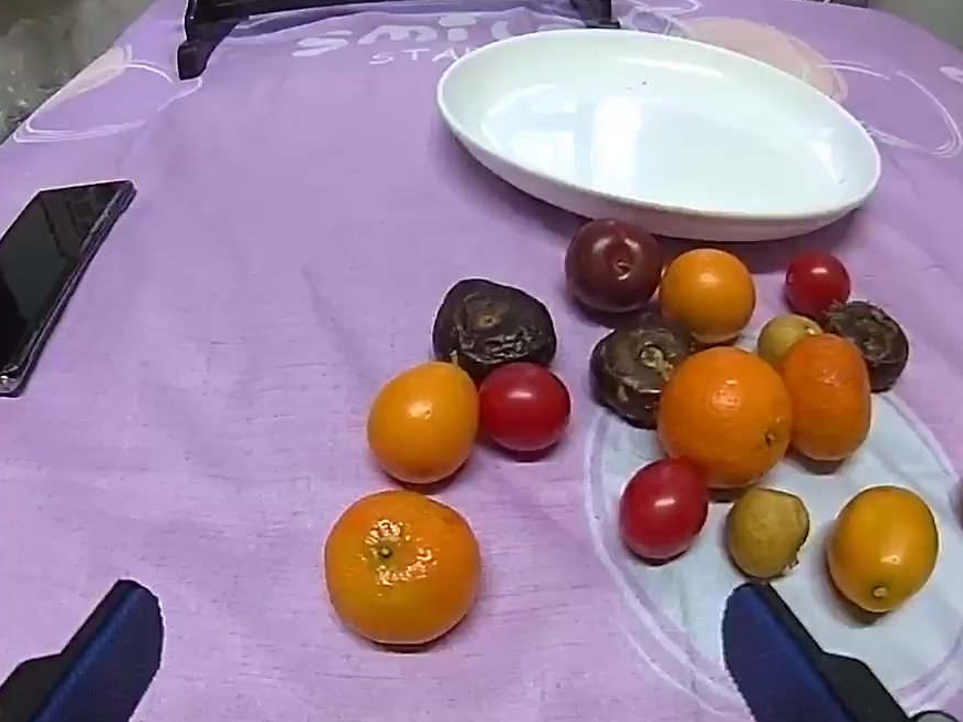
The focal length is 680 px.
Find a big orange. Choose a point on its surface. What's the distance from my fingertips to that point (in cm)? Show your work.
Where the fingertips would meet: at (439, 575), depth ≈ 13.1 cm
Big orange: at (404, 561), depth ≈ 17.1 cm
Forward = object depth − fingertip depth = 17.1 − 13.1 = 4.0 cm
Right of the fingertips ≈ -0.9 cm
Down from the fingertips ≈ 0.7 cm
Straight-line distance = √(forward² + right² + down²) = √(4.0² + (-0.9)² + 0.7²) = 4.2 cm
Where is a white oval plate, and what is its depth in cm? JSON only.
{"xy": [680, 137], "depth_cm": 37.0}
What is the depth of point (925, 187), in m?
0.343
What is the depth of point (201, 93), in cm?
44.2
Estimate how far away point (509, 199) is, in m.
0.331
